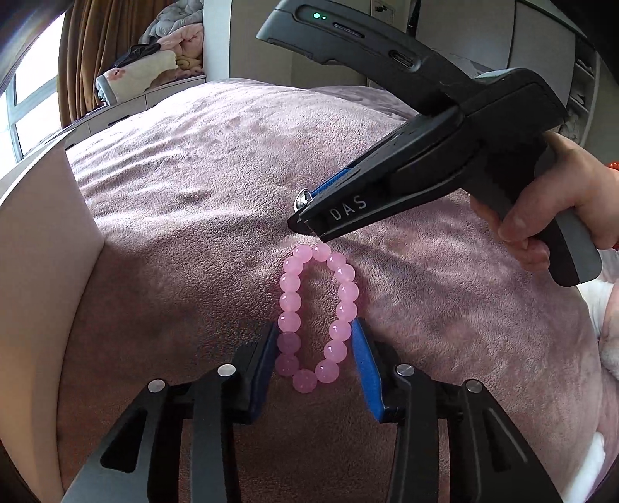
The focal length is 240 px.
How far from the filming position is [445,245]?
0.160 meters

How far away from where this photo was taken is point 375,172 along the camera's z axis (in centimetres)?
7.5

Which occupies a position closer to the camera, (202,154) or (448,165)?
(448,165)

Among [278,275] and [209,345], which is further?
[278,275]

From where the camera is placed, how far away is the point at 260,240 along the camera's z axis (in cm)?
15.4

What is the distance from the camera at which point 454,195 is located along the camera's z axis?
0.180 metres

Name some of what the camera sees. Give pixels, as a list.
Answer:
- pink bead bracelet (315,313)

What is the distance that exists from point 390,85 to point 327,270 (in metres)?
0.109

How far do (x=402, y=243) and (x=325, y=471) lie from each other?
0.153m

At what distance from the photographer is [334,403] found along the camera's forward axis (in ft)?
0.334

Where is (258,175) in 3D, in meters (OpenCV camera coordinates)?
(-0.049, -0.085, 0.205)

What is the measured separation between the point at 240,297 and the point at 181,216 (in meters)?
0.090

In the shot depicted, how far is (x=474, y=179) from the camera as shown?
66 mm

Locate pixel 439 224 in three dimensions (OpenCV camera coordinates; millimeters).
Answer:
(102, -34, 170)

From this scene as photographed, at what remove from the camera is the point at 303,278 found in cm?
14.1

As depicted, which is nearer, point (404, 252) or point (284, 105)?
point (404, 252)

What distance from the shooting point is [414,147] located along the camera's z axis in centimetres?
6.2

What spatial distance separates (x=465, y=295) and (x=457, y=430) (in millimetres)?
108
